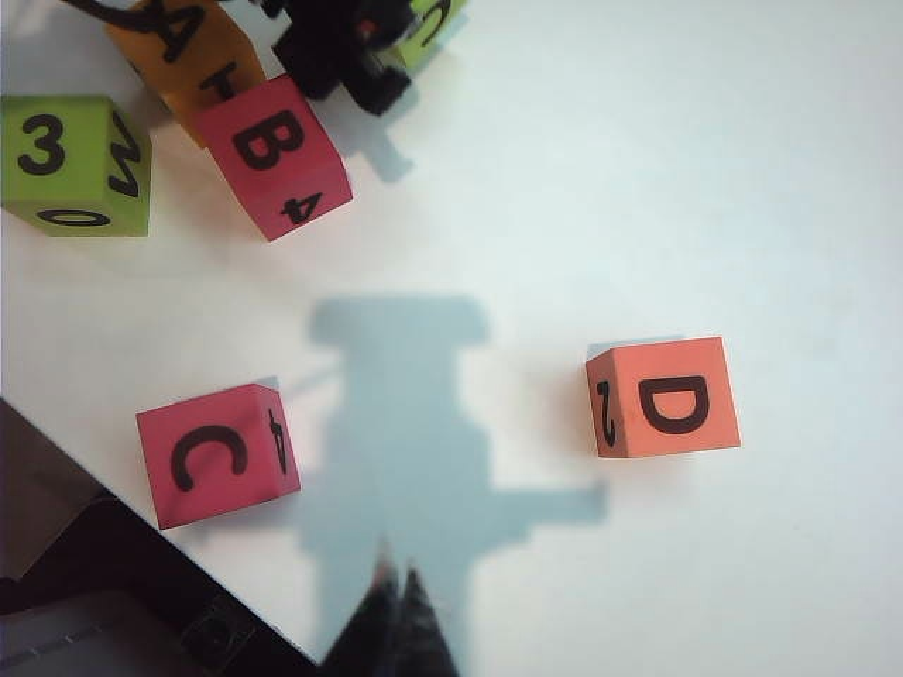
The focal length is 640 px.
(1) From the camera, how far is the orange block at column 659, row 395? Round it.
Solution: 29 centimeters
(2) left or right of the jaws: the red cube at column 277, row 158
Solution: left
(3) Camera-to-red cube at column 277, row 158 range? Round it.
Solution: 30 centimeters
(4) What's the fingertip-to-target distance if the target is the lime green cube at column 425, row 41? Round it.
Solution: 33 centimeters
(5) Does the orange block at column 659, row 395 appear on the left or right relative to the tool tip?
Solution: right
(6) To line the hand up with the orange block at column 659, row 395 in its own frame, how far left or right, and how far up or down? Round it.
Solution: right 10 centimeters / down 9 centimeters
